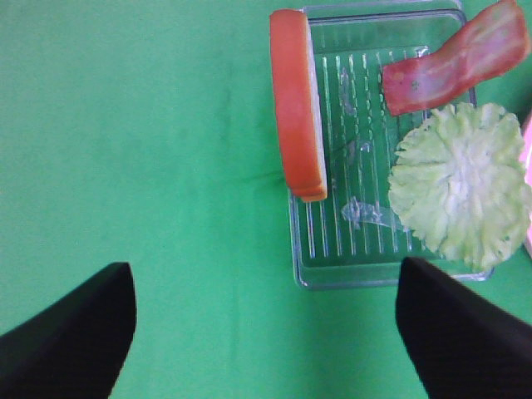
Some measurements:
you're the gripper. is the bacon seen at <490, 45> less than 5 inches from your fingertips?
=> nope
